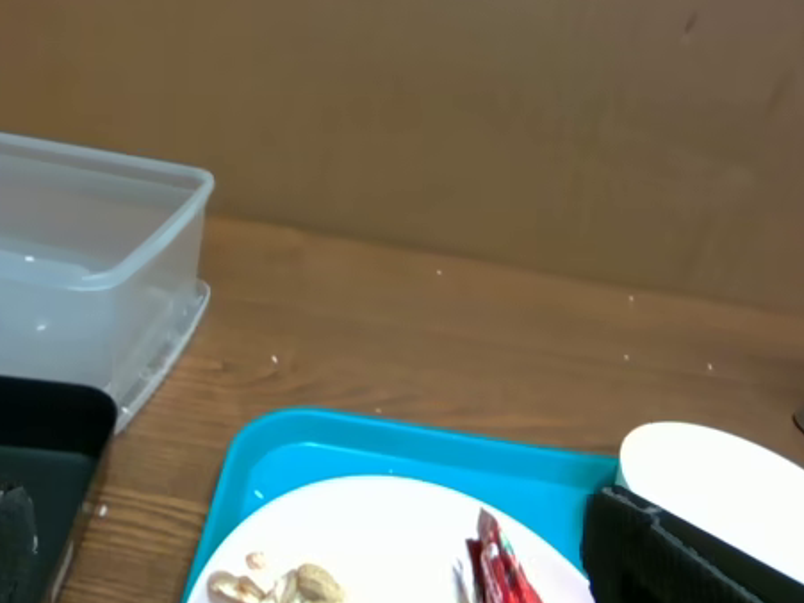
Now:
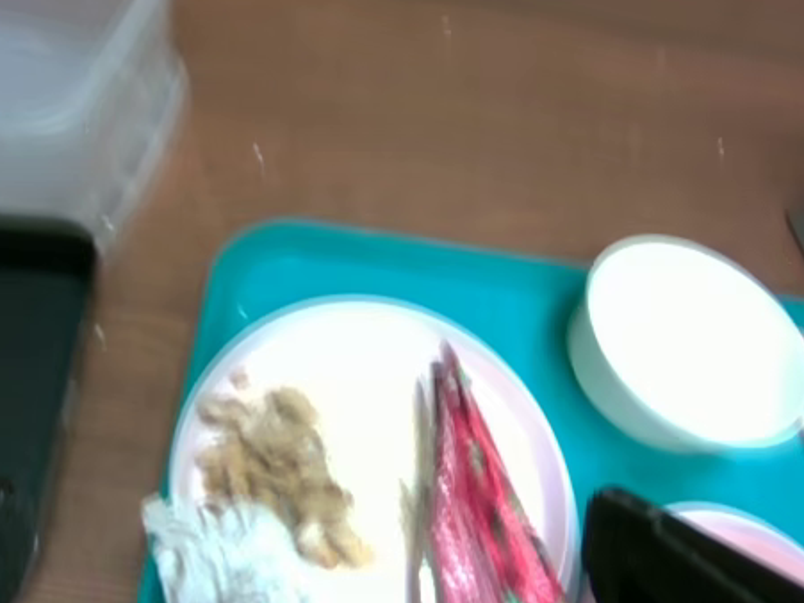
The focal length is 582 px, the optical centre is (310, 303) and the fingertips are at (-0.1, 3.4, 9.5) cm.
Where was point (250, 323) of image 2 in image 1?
[268, 502]
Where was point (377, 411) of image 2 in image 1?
[411, 592]
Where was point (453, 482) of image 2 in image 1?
out of view
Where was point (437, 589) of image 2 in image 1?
out of view
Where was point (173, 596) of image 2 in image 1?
out of view
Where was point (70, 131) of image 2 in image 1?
[114, 291]
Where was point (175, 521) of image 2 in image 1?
out of view
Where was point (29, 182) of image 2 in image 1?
[62, 348]
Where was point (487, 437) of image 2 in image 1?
out of view
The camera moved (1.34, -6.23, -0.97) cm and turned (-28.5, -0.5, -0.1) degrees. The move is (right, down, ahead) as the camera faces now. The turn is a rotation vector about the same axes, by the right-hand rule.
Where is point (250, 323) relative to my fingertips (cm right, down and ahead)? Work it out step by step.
Match in image 1: (268, 502)
Lens distortion: small
Corrected for the turn = (268, 502) rotated by (28.5, 0.5, 0.1) degrees = (275, 204)
Shift in y = 204 - 323 = -119 px
Pixels from centre = 204 - 303 = -99 px
Depth = (focal length × move down - pixels from centre × move ahead) / shift = (582 × (-6.23) - (-99) × (-0.97)) / (-119) = (-3625.86 - 96.03) / (-119) = -3721.89 / (-119) = 31.3 cm
Right of the camera = (x - centre x) × depth / focal length = (250 - 310) × 31.3 / 582 = -3.2 cm
Down from the camera = (y - centre y) × depth / focal length = (323 - 303) × 31.3 / 582 = 1.1 cm
From the fingertips = (right, down, depth) - fingertips = (-3.2, 1.1, 31.3) - (-0.1, 3.4, 9.5) = (-3.1, -2.3, 21.8) cm
Between the fingers? no
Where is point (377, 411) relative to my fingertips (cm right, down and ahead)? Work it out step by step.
Match in image 1: (411, 592)
Lens distortion: small
Corrected for the turn = (411, 592) rotated by (28.5, 0.5, 0.1) degrees = (405, 282)
Shift in y = 282 - 411 = -129 px
Pixels from centre = 282 - 303 = -21 px
Depth = (focal length × move down - pixels from centre × move ahead) / shift = (582 × (-6.23) - (-21) × (-0.97)) / (-129) = (-3625.86 - 20.37) / (-129) = -3646.23 / (-129) = 28.3 cm
Right of the camera = (x - centre x) × depth / focal length = (377 - 310) × 28.3 / 582 = 3.3 cm
Down from the camera = (y - centre y) × depth / focal length = (411 - 303) × 28.3 / 582 = 5.3 cm
From the fingertips = (right, down, depth) - fingertips = (3.3, 5.3, 28.3) - (-0.1, 3.4, 9.5) = (3.4, 1.9, 18.8) cm
Between the fingers? no
